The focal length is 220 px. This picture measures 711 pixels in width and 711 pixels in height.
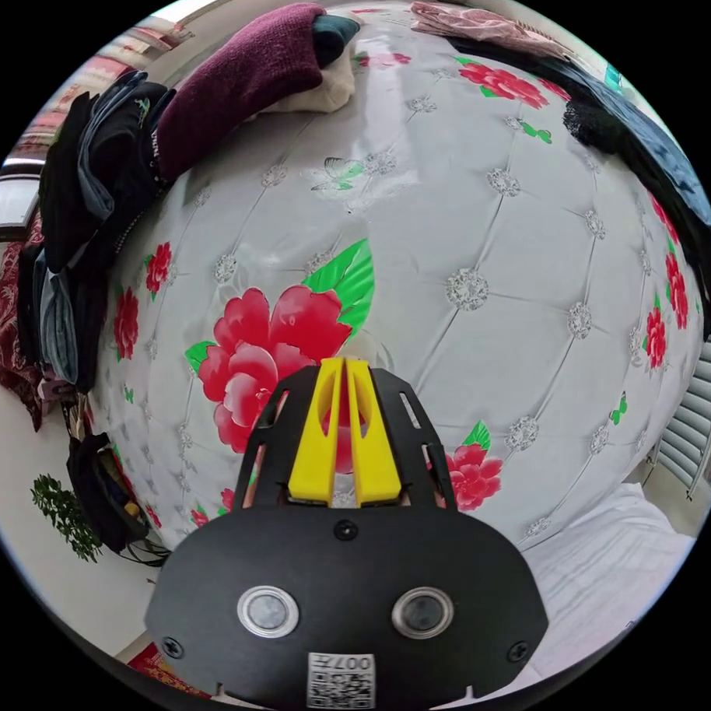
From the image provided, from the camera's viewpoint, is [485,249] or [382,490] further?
[485,249]

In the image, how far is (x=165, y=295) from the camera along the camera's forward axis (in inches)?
8.64

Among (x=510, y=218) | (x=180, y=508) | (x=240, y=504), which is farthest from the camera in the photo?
(x=180, y=508)

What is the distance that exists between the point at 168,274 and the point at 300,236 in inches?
8.13

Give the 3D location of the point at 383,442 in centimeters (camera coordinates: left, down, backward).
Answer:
(-1.0, 3.2, -7.6)

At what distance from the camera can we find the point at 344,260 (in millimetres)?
165

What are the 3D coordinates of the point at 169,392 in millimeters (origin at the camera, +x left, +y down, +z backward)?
(254, 49, -231)

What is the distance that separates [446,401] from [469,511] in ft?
0.395

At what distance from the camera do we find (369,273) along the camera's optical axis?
0.161 meters

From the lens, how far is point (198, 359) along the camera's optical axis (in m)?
0.209

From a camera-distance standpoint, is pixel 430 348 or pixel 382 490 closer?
pixel 382 490

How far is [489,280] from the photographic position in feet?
0.469

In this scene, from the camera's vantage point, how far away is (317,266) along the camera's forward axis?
170mm

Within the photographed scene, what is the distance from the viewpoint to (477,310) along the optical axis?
14.7 centimetres

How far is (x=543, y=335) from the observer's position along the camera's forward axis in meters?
0.137

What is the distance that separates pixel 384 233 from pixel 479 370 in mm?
128

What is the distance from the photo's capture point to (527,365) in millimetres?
142

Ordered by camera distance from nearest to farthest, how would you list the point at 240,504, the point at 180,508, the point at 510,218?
the point at 240,504 < the point at 510,218 < the point at 180,508

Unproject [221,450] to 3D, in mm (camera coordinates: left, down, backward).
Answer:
(158, 110, -214)

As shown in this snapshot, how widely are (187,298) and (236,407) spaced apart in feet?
0.470

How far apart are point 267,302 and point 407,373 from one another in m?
0.133

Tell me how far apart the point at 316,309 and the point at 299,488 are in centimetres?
13.9

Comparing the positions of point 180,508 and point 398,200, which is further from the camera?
point 180,508
